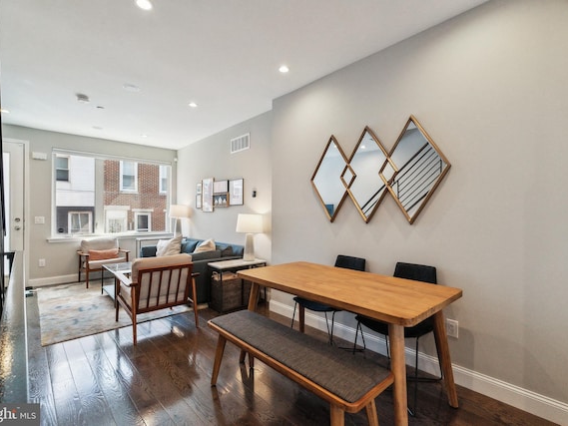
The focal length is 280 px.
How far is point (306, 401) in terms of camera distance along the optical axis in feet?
6.30

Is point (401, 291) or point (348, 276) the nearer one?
point (401, 291)

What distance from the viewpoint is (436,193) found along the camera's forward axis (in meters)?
2.20

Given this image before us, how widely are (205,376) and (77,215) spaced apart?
15.9 feet

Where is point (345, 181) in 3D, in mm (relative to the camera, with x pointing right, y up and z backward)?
(630, 324, -2813)

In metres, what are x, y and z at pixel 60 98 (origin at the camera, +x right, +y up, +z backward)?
(-2.88, 1.48, -3.67)

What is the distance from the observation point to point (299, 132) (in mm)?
3314

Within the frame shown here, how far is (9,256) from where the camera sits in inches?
85.9

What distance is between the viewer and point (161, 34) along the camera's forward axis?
2342 mm

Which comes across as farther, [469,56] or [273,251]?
[273,251]

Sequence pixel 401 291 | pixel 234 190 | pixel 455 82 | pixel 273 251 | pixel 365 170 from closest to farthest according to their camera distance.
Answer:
pixel 401 291 → pixel 455 82 → pixel 365 170 → pixel 273 251 → pixel 234 190

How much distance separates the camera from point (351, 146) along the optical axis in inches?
110

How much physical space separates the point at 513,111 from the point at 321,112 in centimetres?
172

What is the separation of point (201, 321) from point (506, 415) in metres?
2.87

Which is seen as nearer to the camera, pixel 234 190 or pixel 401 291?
pixel 401 291

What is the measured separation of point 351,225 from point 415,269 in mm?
747

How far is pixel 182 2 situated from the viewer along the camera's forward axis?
78.3 inches

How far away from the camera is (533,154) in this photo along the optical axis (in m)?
1.76

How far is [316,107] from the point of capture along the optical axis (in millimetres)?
3124

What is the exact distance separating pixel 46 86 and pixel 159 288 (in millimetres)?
2738

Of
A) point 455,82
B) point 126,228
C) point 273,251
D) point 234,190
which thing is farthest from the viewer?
point 126,228

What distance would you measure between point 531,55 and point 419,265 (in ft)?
5.26

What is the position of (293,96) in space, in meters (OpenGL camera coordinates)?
(0.13, 1.42, -3.40)
